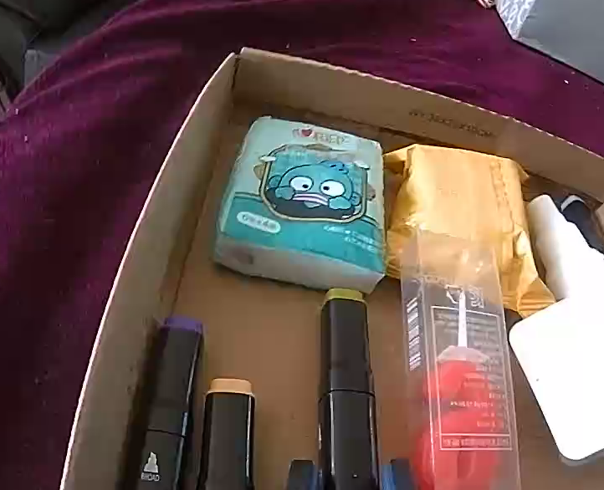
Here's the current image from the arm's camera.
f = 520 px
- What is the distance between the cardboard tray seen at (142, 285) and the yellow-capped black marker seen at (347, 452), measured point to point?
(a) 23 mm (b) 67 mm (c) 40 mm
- (b)
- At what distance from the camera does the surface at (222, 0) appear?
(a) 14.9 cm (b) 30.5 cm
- (b)
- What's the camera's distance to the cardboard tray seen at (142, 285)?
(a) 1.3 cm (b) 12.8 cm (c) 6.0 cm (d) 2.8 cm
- (b)
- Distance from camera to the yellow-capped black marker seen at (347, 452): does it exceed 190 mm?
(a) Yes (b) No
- (b)
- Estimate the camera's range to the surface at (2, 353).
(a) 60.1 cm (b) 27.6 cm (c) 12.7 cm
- (c)
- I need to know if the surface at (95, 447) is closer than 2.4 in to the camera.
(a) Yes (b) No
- (b)
